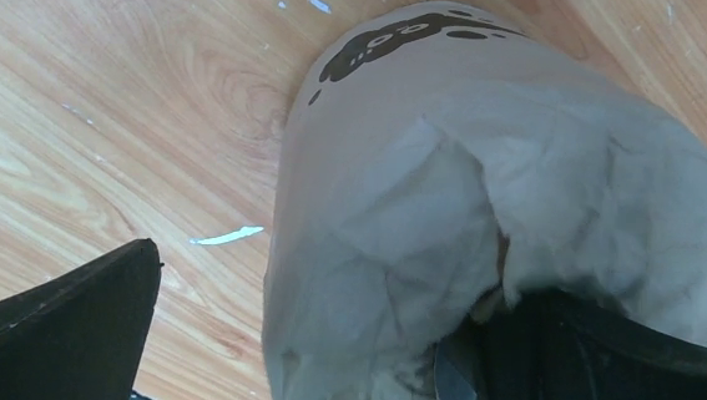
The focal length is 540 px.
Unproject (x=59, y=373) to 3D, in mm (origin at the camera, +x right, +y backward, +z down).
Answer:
(-53, -94, 31)

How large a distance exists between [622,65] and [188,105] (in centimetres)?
16.8

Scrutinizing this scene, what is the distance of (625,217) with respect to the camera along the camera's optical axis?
0.337 ft

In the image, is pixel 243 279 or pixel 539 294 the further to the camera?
pixel 243 279

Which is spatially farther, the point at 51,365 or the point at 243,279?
the point at 243,279

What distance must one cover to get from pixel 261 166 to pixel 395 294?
13.0 cm

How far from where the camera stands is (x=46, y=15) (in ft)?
0.60

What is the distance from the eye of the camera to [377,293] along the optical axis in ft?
0.33

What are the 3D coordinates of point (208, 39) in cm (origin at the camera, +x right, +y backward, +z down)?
(-5.3, -19.2, -5.9)

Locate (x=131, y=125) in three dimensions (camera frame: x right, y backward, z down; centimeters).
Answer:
(-8.7, -20.6, -2.9)

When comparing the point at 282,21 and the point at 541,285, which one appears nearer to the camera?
the point at 541,285

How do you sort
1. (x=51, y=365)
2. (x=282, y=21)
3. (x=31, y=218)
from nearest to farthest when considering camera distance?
(x=51, y=365) → (x=282, y=21) → (x=31, y=218)

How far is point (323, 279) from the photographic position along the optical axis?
10.0 centimetres

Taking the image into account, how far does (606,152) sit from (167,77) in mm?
156

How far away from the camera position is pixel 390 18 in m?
0.18

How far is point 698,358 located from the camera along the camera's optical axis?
0.07 meters

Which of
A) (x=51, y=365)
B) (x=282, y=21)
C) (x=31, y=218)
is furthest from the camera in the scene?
(x=31, y=218)

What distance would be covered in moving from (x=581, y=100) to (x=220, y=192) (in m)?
0.16

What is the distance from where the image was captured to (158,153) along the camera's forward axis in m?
0.21

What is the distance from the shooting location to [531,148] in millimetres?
97

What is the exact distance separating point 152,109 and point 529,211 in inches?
6.16

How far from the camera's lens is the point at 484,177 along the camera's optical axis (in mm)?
97

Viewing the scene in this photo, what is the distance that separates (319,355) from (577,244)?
2.07 inches
